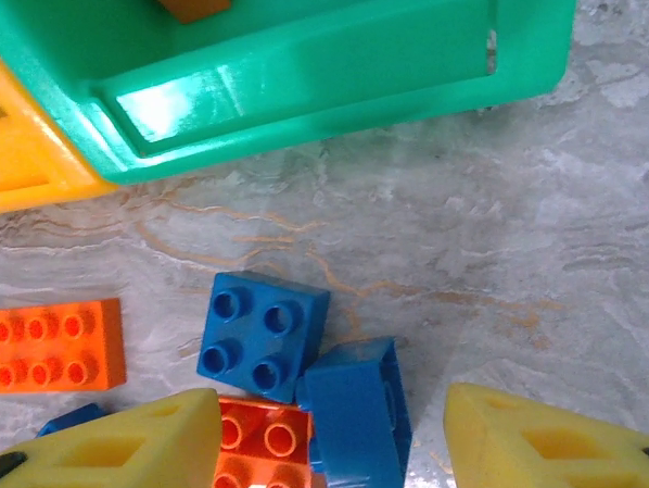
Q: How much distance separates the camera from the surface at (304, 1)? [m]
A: 0.136 meters
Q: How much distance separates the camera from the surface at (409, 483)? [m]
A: 0.128 meters
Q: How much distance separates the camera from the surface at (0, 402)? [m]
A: 0.171 meters
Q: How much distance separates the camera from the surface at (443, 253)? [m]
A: 0.127 meters
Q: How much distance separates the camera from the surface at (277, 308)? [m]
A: 0.120 meters
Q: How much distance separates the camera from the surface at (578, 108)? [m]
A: 0.118 meters
